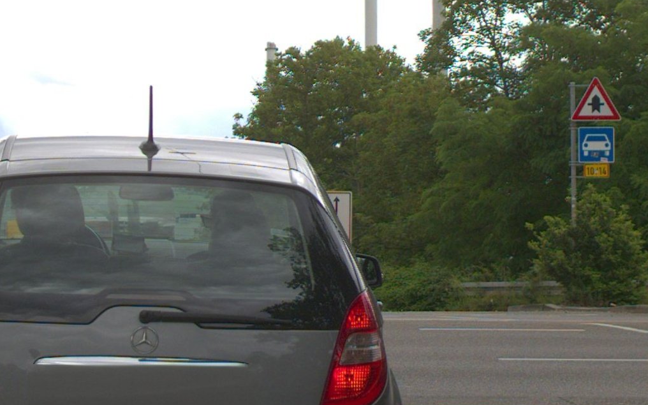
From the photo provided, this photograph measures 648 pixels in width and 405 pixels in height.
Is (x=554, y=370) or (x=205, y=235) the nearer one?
(x=205, y=235)

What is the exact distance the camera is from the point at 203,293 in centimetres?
693

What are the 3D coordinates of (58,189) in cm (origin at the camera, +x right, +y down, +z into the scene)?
(-81, -4, 665)

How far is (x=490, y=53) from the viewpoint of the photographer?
67.2 metres

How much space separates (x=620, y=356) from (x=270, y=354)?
11116 millimetres

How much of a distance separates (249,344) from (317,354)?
21 centimetres

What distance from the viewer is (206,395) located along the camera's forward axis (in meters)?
6.52

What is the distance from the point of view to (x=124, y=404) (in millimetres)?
6550

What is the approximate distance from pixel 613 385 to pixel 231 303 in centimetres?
877

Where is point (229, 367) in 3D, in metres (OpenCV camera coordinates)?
(-0.28, 0.49, 6.55)

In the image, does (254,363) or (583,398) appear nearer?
(254,363)

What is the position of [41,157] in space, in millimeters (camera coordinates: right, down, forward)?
(-898, -142, 6905)

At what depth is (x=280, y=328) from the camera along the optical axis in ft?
22.0

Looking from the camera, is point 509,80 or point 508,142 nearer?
point 508,142

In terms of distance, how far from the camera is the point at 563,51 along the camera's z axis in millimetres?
53538

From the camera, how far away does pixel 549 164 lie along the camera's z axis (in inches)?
2123

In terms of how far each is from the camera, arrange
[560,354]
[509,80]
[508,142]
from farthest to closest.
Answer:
[509,80], [508,142], [560,354]

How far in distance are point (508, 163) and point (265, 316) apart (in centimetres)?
4656

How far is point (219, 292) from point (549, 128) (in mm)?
45336

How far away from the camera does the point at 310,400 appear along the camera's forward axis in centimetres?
658

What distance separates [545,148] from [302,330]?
155ft

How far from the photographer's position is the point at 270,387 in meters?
6.60

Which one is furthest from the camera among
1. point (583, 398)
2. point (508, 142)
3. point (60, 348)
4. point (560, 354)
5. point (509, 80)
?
point (509, 80)
